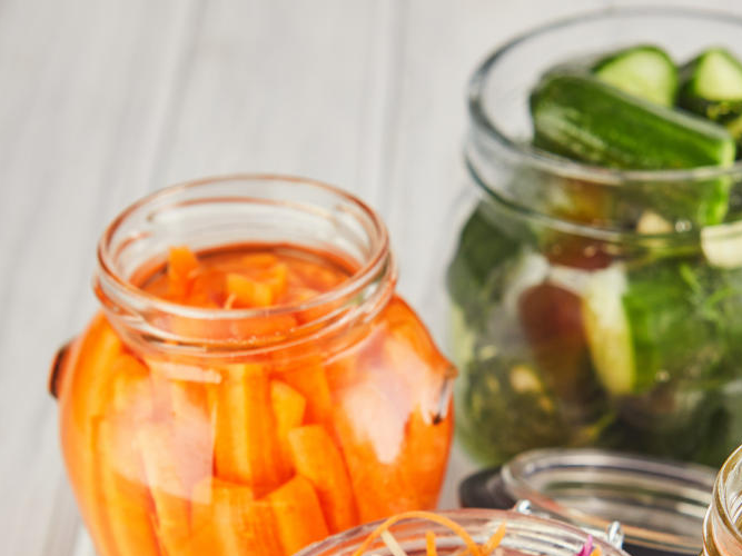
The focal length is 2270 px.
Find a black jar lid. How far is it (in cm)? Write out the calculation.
Pixel: (610, 500)
Opposite edges: (466, 478), (701, 533)
Size in the image = sqrt((701 - 466)^2 + (533 - 478)^2) = 241 px
Physical size: about 6.9 cm
Distance = focal length * physical size / size in the image = 2270 * 6.9 / 241 = 65.0 cm
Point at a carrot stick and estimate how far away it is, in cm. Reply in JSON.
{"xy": [138, 524], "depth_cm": 58.8}
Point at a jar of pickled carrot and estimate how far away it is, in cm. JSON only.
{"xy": [241, 400], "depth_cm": 57.4}
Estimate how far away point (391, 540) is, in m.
0.551
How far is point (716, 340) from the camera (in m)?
0.646
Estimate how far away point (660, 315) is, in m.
0.638
